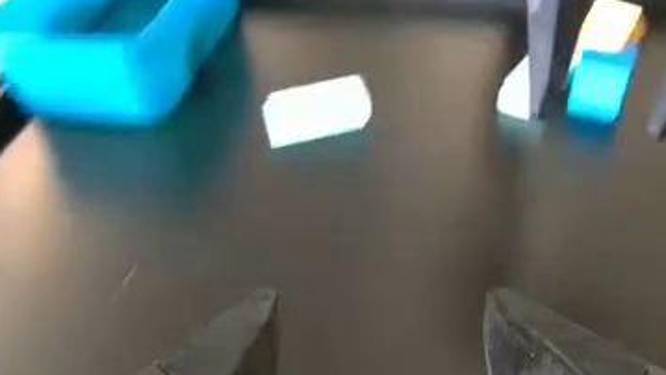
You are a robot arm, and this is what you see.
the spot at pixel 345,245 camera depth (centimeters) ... 30.7
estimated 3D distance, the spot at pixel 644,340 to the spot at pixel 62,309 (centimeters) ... 27.2
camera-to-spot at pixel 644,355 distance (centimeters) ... 24.6
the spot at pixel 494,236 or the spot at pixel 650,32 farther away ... spot at pixel 650,32
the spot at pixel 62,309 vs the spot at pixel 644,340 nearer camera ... spot at pixel 644,340
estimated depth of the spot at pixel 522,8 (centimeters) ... 45.9
